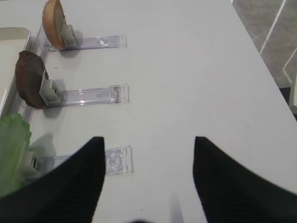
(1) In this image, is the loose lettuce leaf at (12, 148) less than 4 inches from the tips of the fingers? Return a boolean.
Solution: False
